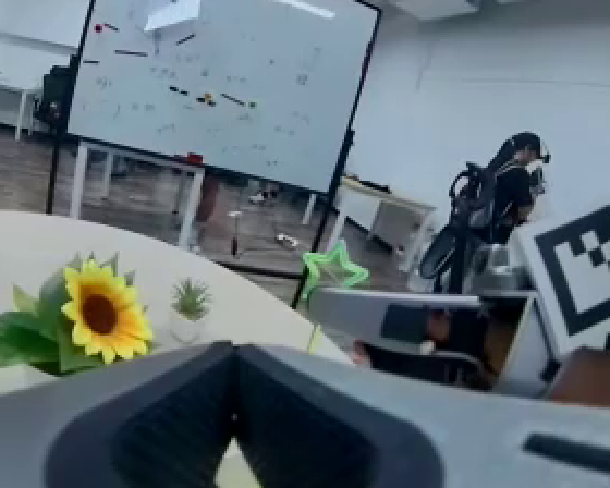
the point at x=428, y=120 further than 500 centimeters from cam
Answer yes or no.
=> no
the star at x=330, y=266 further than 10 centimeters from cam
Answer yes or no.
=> yes
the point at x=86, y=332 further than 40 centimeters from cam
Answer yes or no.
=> no
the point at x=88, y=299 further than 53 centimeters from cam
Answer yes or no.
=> no
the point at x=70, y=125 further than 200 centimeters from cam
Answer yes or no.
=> no
